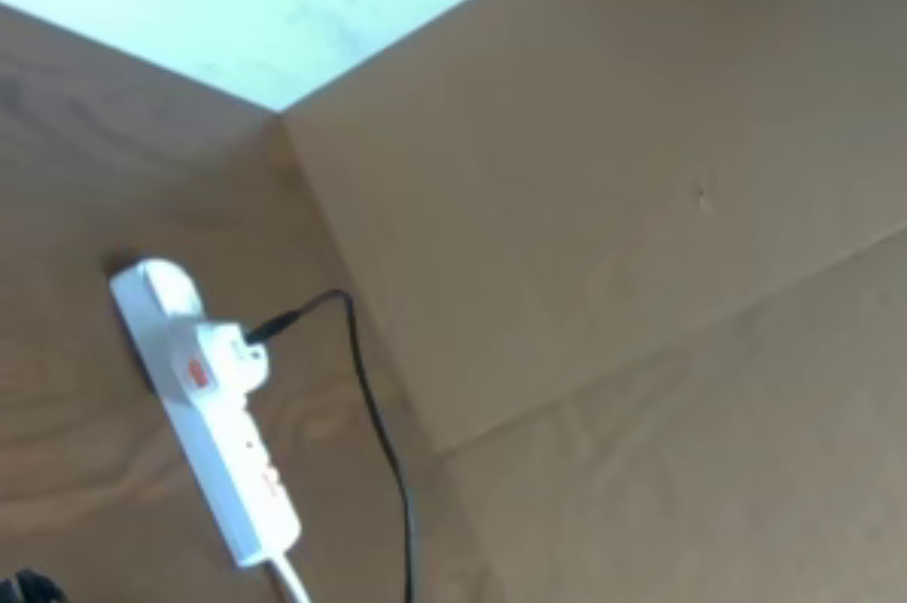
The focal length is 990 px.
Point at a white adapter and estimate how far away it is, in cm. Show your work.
Location: (205, 363)
Endpoints: (158, 260), (291, 544)
Size in the image = √((291 - 158)² + (544 - 260)²) = 314 px
Actual size ≈ 20.5 cm
Distance from the camera = focal length × actual size / size in the image = 990 × 20.5 / 314 = 64.6 cm
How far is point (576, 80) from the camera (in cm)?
99.2
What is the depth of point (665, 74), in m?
0.97
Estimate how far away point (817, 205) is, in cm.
93.8
